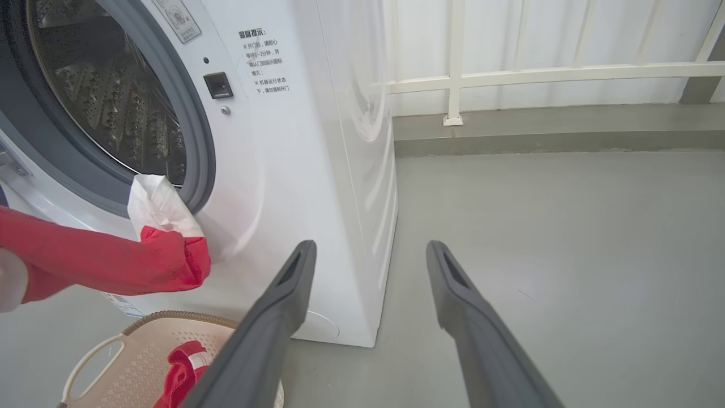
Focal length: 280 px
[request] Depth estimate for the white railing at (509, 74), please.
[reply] 991 millimeters.
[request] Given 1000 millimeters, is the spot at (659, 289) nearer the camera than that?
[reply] Yes.
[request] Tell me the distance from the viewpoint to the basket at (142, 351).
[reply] 481 millimeters.
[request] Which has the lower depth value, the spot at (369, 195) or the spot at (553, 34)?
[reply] The spot at (369, 195).
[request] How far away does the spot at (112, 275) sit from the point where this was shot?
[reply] 251 millimeters.
